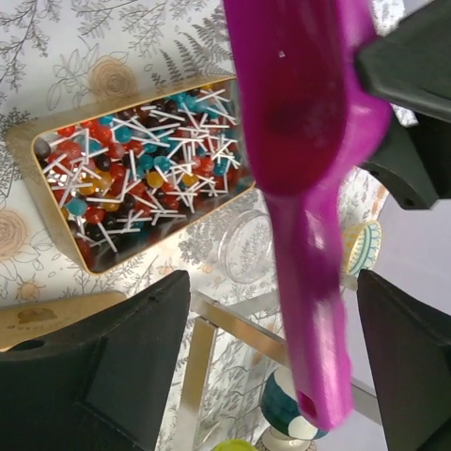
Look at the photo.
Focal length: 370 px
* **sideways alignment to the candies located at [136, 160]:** left: 12.0 centimeters
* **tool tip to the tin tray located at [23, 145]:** 19.5 centimeters
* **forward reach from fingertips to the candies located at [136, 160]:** 16.8 centimeters
